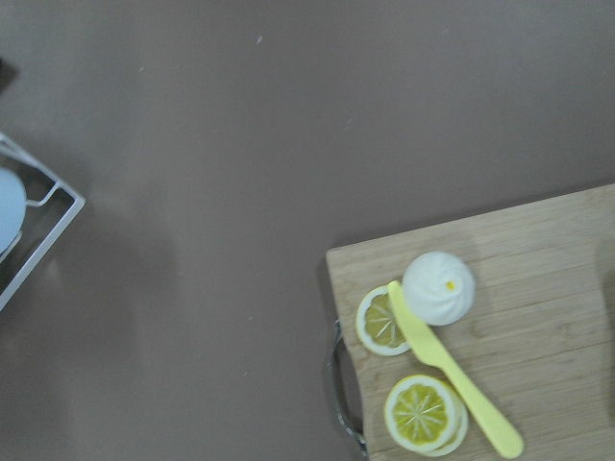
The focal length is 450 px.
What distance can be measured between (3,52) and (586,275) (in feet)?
1.959

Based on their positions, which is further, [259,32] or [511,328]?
[259,32]

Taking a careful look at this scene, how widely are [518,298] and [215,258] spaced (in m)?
0.271

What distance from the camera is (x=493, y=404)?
0.375m

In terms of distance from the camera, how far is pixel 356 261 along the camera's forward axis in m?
0.392

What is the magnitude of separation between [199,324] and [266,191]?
136 mm

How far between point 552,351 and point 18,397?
18.62 inches

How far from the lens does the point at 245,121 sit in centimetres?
43.1

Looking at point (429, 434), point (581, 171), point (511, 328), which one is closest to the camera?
point (429, 434)

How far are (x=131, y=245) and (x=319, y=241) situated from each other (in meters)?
0.176

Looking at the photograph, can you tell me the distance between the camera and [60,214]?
421 millimetres

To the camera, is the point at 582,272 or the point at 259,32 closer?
the point at 582,272

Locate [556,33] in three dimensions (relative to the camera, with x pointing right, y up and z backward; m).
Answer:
(0.242, 0.195, -0.433)

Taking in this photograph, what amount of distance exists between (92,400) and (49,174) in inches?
8.39

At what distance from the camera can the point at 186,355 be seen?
40.2 centimetres

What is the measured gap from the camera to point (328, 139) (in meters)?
0.426

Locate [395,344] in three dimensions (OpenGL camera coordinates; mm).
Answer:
(73, -93, -375)

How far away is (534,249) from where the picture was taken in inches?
15.50

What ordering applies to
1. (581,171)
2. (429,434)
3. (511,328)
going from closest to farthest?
(429,434) → (511,328) → (581,171)

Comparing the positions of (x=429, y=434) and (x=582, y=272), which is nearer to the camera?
(x=429, y=434)

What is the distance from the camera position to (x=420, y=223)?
412 millimetres

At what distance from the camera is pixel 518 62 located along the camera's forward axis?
1.415ft

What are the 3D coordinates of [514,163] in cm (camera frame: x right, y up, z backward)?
(19.4, 6.5, -41.9)
